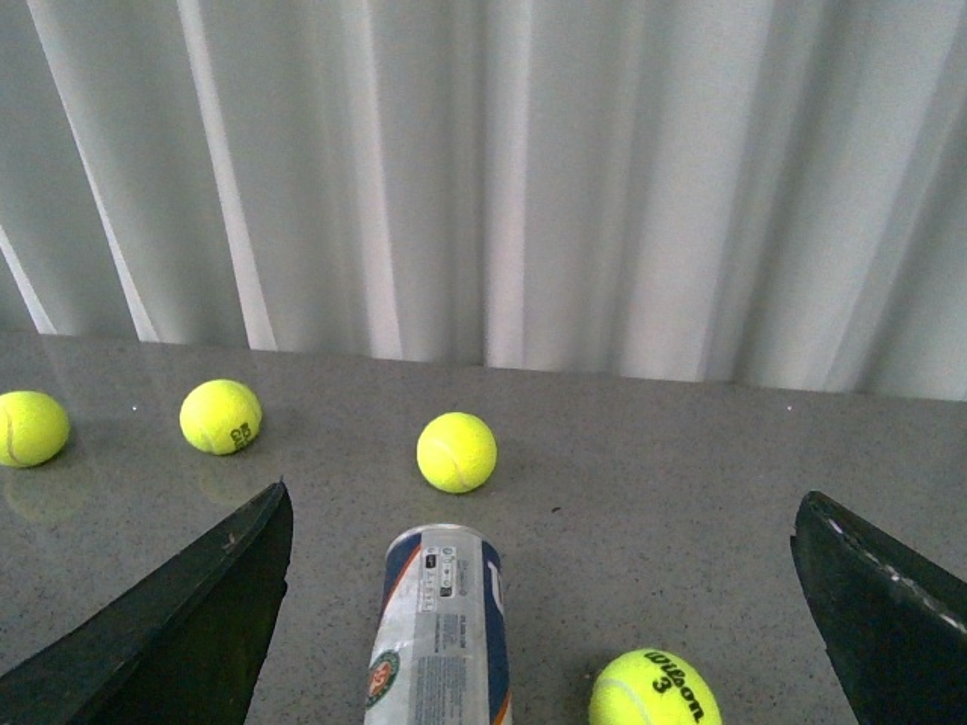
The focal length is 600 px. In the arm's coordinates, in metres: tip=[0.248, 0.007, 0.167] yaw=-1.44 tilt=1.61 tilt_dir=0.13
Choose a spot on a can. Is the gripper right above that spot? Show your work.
Can: at (438, 663)
Going straight down, the gripper lands: below the picture
Error right in the picture ≈ -0.036 m
Error up in the picture ≈ 0.118 m
Picture right, in the arm's axes = (cos(yaw), sin(yaw)) = (cos(-1.44), sin(-1.44)) = (0.130, -0.991)
Picture up, in the arm's axes = (-sin(yaw), cos(yaw)) = (0.991, 0.130)
Move = error right * picture right + error up * picture up = -0.036 * (0.130, -0.991) + 0.118 * (0.991, 0.130) = (0.112, 0.051) m
Goal = tip + move = (0.248, 0.007) + (0.112, 0.051) = (0.360, 0.058) m
Distance to move = sqrt(0.112^2 + 0.051^2) = 0.123 m
Lined up (within 0.02 m)? 0.123 >= 0.02, so no
